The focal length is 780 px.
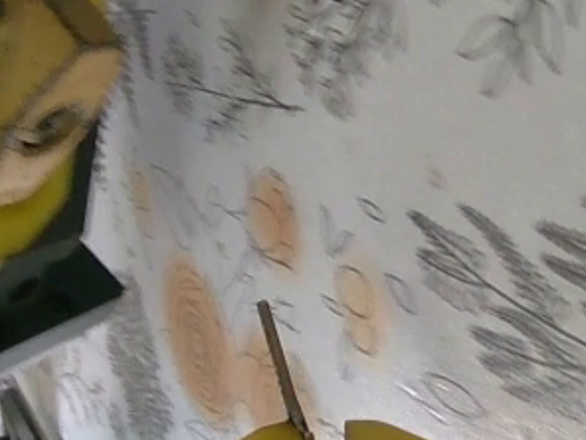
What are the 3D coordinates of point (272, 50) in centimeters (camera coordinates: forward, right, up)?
(12.5, -0.3, 2.8)

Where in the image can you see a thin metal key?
[284, 381]

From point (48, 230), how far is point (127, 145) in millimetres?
75

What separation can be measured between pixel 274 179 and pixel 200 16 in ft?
0.12

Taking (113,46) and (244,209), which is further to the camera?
(244,209)

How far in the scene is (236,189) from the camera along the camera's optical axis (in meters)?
0.15

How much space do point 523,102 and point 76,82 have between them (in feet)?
0.17

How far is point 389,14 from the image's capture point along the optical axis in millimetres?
96

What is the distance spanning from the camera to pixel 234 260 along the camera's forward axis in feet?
0.51

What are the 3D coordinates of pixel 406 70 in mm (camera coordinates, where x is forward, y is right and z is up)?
(96, 14, 19)

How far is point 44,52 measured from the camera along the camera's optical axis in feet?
0.29

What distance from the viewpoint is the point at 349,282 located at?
0.387 feet

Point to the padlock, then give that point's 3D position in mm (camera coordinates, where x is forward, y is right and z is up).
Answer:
(12, 74), at (92, -33, 17)

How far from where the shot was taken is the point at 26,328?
14.2 cm

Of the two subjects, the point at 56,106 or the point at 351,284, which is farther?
the point at 351,284

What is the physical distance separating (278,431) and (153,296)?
0.12 metres

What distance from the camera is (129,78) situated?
192 mm

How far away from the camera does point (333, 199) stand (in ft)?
0.38
